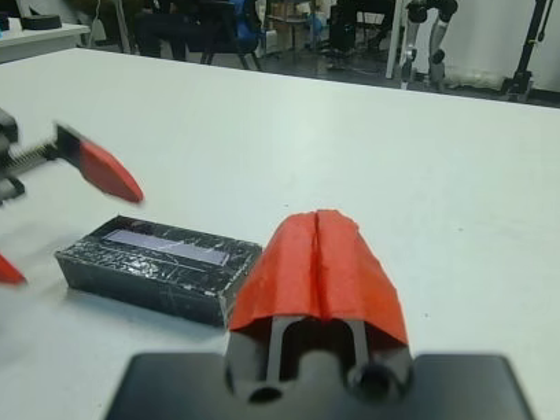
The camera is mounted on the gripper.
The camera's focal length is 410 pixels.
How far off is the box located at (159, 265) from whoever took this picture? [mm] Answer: 256
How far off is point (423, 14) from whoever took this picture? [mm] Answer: 2779
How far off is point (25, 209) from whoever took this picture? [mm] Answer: 363
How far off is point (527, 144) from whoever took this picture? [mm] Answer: 479
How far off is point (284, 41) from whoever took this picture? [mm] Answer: 4017
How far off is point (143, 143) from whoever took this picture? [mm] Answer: 487
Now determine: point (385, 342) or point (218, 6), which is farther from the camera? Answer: point (218, 6)
